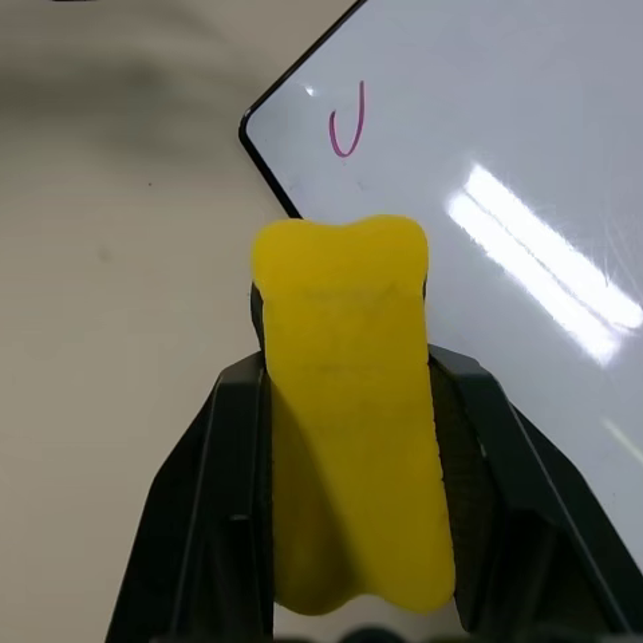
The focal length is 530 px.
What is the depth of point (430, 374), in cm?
8.8
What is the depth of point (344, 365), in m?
0.083
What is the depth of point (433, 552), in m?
0.075
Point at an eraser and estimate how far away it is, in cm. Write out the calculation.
Pixel: (350, 403)
Edges: (339, 225), (366, 594)
Size in pixels = sqrt((366 - 339)^2 + (594 - 225)^2) = 370 px
True size: about 5.9 cm
Distance = focal length * true size / size in pixels = 530 * 5.9 / 370 = 8.5 cm
